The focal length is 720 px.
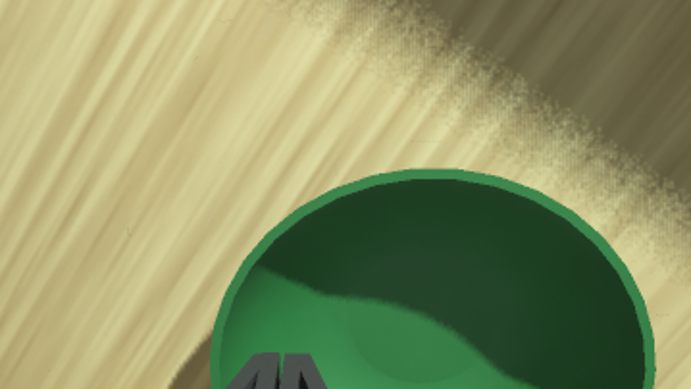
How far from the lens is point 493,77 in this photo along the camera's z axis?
0.236 m

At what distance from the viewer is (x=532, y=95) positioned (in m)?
0.237

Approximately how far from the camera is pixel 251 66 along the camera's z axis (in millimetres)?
239

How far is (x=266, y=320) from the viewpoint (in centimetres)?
24.2

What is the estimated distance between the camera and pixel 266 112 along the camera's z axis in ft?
0.799

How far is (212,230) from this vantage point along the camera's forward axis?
0.842ft

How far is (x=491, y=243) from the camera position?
24.6 cm

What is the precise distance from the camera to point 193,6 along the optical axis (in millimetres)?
235
